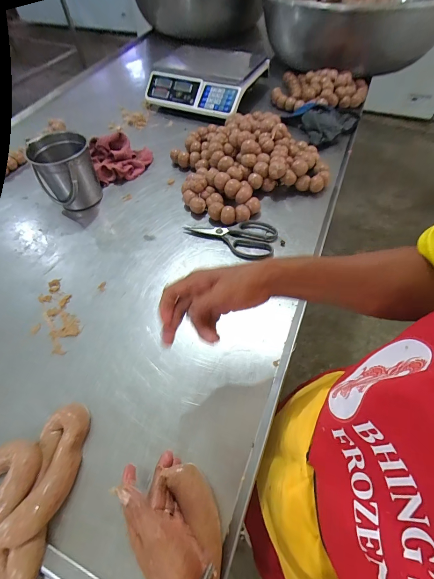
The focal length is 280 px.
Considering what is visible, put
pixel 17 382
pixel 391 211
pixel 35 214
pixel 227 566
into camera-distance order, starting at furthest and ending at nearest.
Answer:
1. pixel 391 211
2. pixel 35 214
3. pixel 17 382
4. pixel 227 566

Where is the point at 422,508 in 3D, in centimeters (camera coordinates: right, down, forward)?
(12.0, 12.7, 16.5)

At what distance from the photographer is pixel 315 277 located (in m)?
0.337

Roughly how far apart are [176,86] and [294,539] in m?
1.059

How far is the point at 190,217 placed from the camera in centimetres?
66.0

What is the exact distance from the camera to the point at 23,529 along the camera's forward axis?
12.98 inches

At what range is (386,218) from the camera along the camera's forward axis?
1665 millimetres

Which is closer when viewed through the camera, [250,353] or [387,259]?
[387,259]

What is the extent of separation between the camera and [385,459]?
19.0cm

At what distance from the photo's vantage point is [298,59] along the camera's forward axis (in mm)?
1048

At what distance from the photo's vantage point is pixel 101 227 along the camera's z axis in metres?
0.657

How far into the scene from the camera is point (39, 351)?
49.2cm

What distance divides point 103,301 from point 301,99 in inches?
32.86

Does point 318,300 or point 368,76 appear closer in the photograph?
point 318,300

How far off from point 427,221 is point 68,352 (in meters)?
2.017

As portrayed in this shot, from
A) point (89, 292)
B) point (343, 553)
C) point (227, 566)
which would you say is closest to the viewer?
point (343, 553)

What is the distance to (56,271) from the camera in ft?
1.912

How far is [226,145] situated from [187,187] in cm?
15.8

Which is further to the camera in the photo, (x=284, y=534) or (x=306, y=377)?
(x=306, y=377)

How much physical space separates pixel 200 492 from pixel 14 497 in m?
0.231

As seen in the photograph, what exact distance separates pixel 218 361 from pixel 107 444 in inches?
8.00

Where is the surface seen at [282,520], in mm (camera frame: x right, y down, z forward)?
(75, 267, 328)

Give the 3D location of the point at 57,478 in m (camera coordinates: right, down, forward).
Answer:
(-0.204, 0.242, 0.363)
